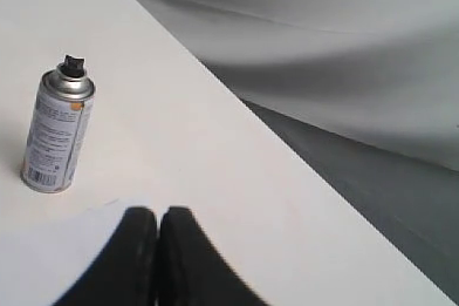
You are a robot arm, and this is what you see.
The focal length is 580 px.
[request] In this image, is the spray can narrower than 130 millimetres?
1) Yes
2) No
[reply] 1) Yes
